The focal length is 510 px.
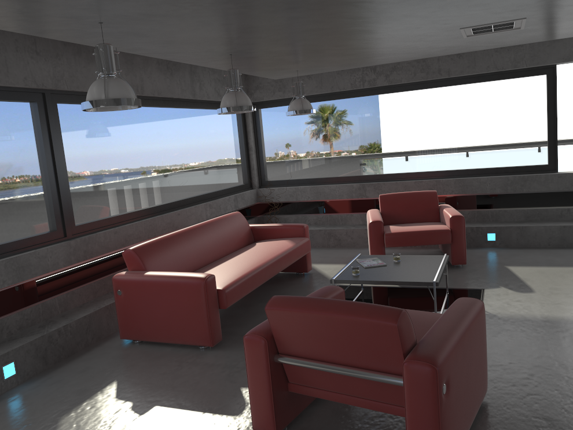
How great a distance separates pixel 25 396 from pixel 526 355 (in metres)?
3.84

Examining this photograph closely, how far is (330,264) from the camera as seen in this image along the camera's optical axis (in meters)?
7.14

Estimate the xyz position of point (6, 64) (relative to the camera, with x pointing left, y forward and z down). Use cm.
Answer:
(246, 450, -132)

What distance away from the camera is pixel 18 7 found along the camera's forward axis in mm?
2908

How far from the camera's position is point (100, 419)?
349cm

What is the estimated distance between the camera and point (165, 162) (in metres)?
6.83

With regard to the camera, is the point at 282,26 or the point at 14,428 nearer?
the point at 14,428

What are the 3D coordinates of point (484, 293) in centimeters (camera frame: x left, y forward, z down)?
(-207, 538, 82)

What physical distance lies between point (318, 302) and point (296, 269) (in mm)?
3956

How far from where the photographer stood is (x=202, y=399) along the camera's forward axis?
3647mm

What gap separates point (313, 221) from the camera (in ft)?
28.5

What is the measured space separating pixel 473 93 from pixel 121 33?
18.2 feet

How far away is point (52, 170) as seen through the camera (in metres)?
5.05

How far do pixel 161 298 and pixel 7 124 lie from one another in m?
2.12

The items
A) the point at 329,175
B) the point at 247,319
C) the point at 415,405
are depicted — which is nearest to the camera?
the point at 415,405

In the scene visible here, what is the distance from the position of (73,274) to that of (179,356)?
1.54 m

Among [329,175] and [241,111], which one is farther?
[329,175]

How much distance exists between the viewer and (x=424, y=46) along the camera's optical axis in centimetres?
559

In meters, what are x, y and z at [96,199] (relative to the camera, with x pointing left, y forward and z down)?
(2.09, 5.67, -0.17)

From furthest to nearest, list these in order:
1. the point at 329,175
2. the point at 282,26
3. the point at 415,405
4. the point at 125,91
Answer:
1. the point at 329,175
2. the point at 282,26
3. the point at 125,91
4. the point at 415,405

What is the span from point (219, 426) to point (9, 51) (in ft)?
12.0

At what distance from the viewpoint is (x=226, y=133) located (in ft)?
27.5
